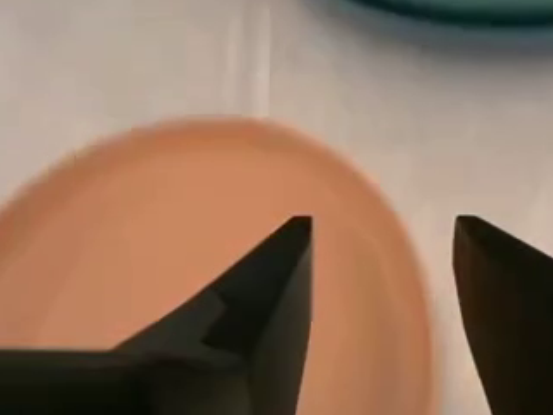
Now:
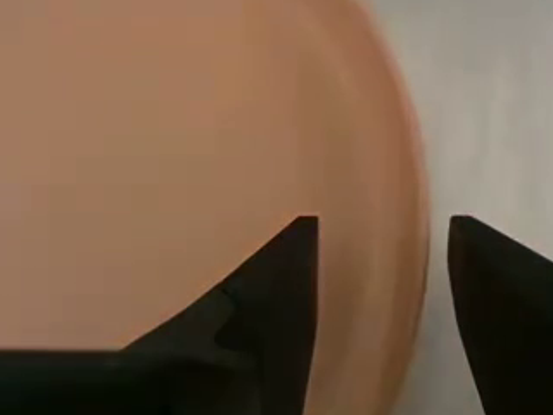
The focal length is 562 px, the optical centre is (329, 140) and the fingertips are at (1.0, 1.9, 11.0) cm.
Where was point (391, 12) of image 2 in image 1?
[421, 207]
